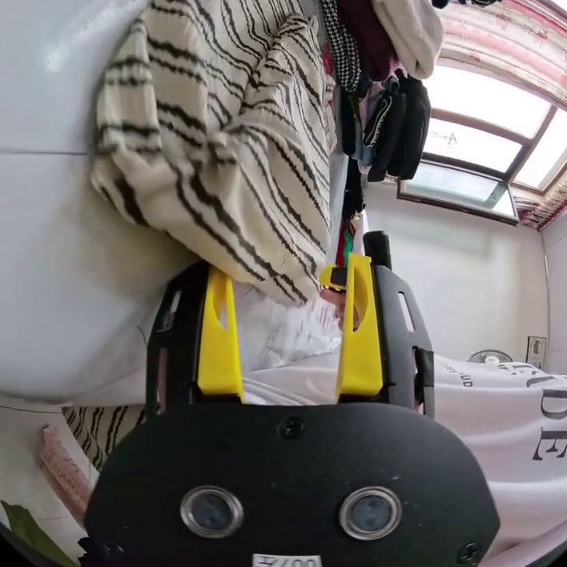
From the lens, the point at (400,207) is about 1.97 m away.
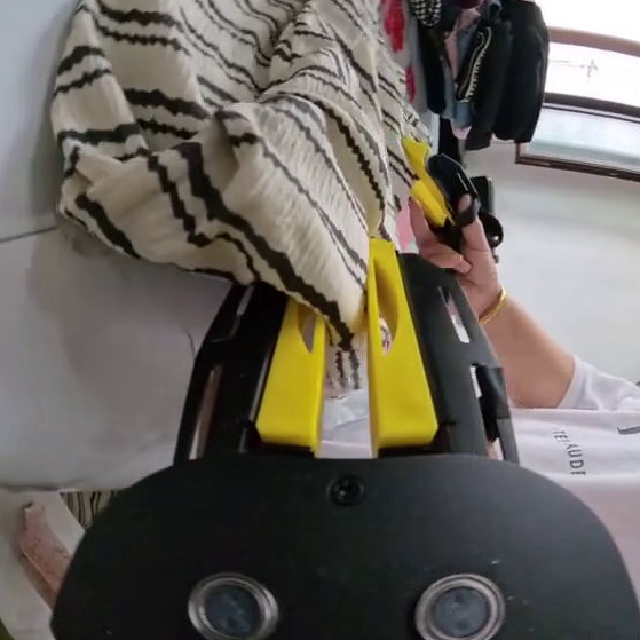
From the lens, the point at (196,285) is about 0.15 m away.
